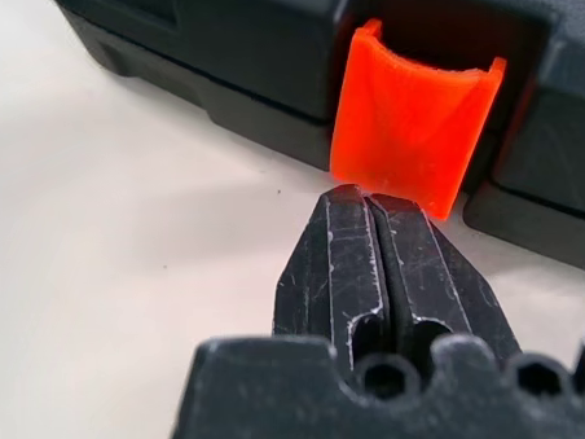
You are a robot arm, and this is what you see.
Estimate the distance from the camera to the surface at (507,263). Reply in plain English.

It's roughly 4.8 inches from the lens.

depth of the orange latch seen at (418,137)
Reply in plain English.

The orange latch seen at (418,137) sits about 3.6 inches away.

What is the distance between the camera and the surface at (438,110)? Reply in plain English.

Its depth is about 3.3 inches.

Estimate the camera's range to the surface at (377,282). Reply in plain English.

It's 2.6 inches away.

Work out how far the surface at (366,139) is from the camera's viewpoint. Reply in plain English.

Roughly 3.9 inches.

distance camera the surface at (325,70)
Reply in plain English.

That's 3.9 inches.

